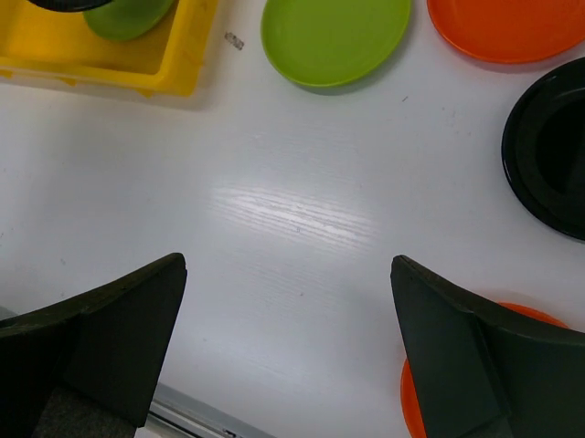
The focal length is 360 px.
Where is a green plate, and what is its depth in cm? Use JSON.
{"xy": [322, 43], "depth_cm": 36.6}
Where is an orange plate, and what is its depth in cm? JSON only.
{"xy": [494, 31], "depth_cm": 31.7}
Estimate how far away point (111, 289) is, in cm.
10.0
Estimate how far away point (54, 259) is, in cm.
44.2
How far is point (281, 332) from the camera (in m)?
0.34
